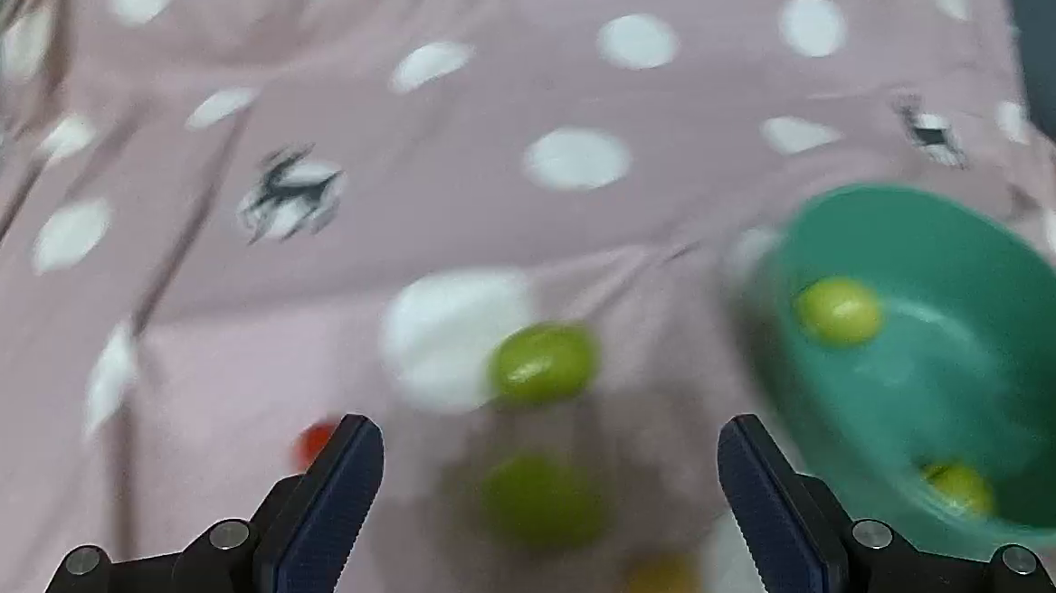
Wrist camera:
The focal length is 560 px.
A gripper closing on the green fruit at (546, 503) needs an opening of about 4.6 centimeters.
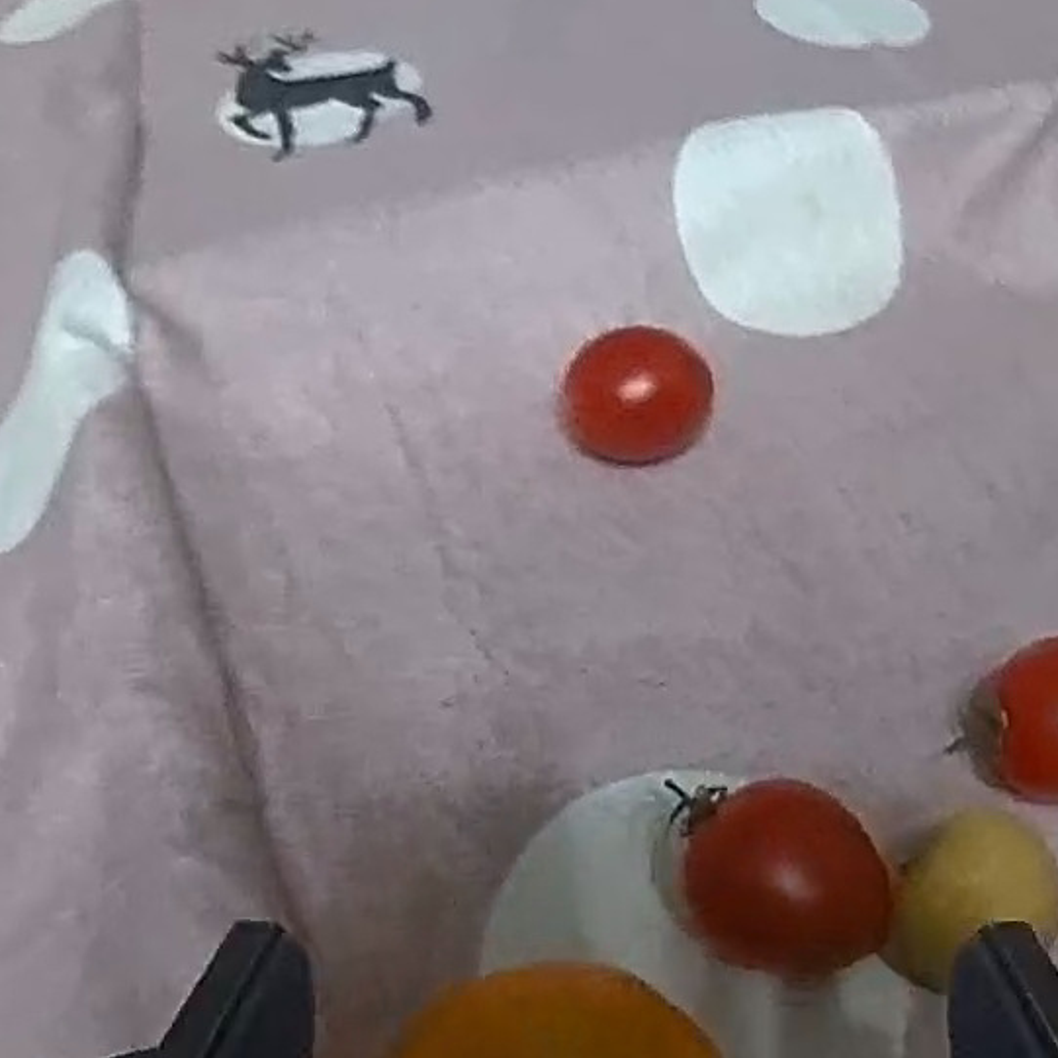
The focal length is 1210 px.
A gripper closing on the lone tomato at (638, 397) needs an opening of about 3.2 centimeters.
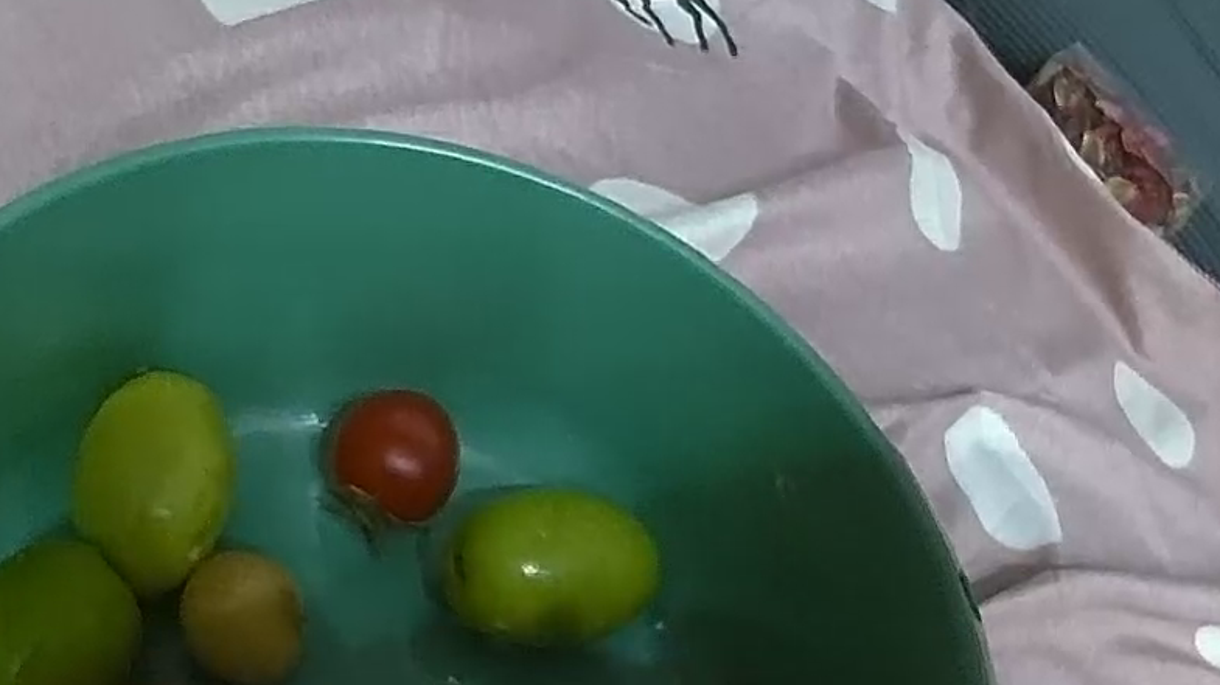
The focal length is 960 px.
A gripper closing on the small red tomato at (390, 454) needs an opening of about 3.2 centimeters.
